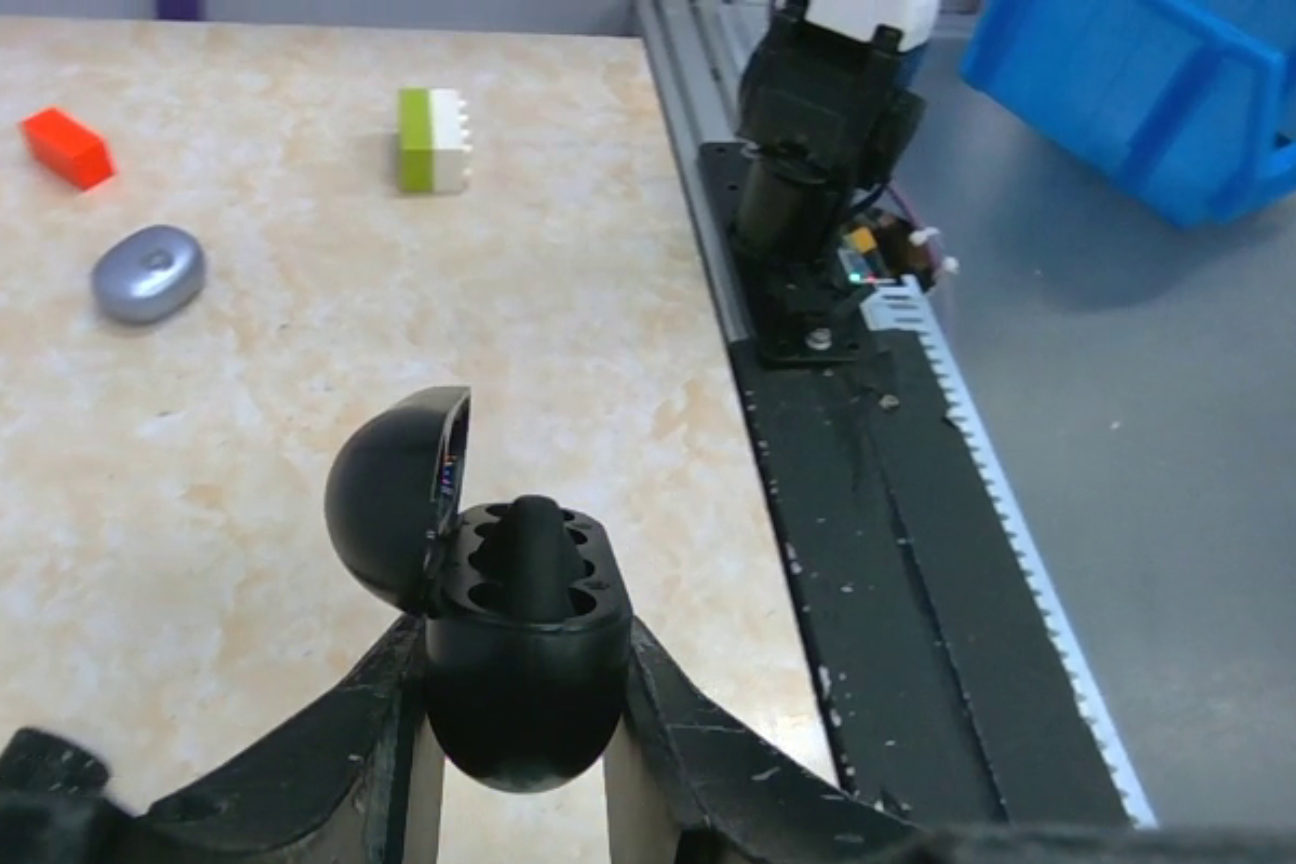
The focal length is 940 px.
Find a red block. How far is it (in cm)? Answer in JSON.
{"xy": [65, 147], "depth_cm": 55.5}
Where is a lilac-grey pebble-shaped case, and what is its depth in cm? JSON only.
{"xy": [150, 273], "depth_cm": 49.7}
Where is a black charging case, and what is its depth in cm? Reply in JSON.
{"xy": [519, 716], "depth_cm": 10.0}
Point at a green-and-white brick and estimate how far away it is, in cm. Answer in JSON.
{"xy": [433, 141], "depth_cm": 57.0}
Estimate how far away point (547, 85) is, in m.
0.67
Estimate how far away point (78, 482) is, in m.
0.45
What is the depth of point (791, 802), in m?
0.08
